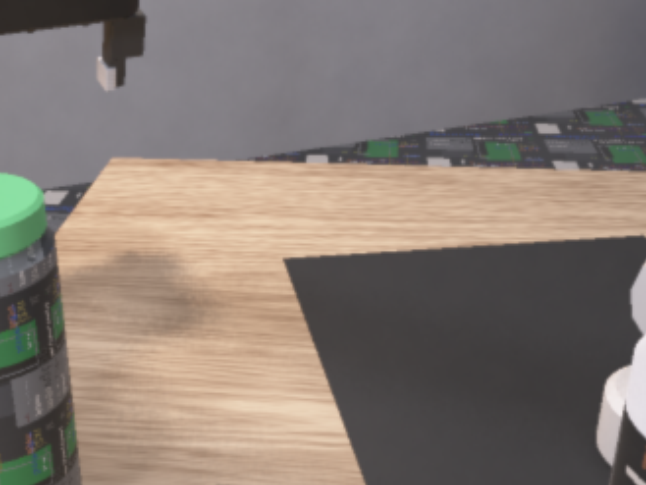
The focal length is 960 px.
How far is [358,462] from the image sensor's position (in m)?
0.46

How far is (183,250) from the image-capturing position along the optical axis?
670mm

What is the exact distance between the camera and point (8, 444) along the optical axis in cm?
35.9

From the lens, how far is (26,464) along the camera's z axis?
36.7 centimetres

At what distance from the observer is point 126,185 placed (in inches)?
30.80

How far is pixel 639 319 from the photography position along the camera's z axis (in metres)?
0.42

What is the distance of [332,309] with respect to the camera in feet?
1.95

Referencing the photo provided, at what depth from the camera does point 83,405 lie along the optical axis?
0.49 meters

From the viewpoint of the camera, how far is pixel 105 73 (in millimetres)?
603
